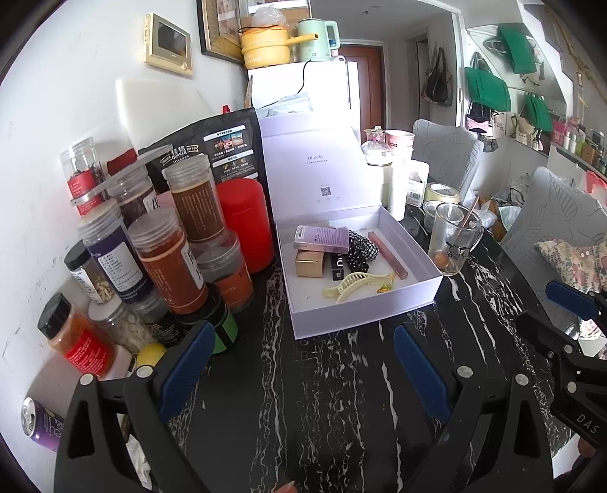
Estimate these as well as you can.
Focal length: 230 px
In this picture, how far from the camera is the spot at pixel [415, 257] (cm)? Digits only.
35.6

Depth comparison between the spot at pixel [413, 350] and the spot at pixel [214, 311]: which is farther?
spot at pixel [214, 311]

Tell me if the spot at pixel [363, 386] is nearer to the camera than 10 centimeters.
nope

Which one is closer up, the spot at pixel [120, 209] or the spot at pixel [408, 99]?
spot at pixel [120, 209]

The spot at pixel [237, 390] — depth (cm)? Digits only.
25.1

